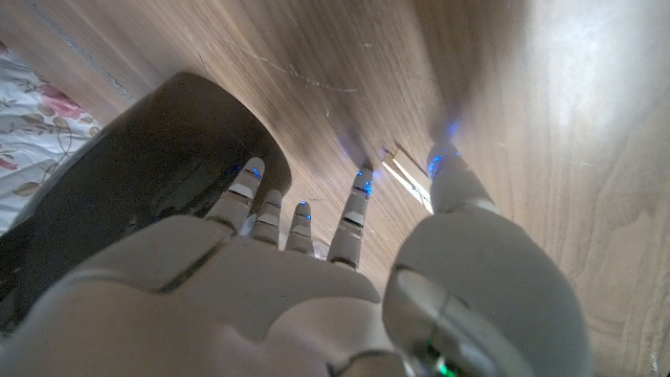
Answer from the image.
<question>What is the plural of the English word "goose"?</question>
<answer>Geese</answer>
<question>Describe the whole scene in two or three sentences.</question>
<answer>A pale robotic hand with jointed fingers reaches over a wood-grain surface, with small blue lights showing near its fingertips. A dark, rounded object lies on the left, and a small, thin, pale item is near the thumb and a fingertip. Part of a floral fabric shows at the left edge.</answer>
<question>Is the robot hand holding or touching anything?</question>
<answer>Its thumb and one finger are close to a small, thin, pale item, but it isn't clear whether they are touching it.</answer>
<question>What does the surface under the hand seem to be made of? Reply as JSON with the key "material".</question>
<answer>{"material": "wood or wood-effect laminate"}</answer>
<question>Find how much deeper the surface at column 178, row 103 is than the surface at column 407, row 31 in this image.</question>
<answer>About 8.4 cm</answer>
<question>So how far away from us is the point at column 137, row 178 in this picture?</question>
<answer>About 17.1 cm</answer>
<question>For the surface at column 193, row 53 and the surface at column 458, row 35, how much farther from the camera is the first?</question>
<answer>About 8.6 cm</answer>
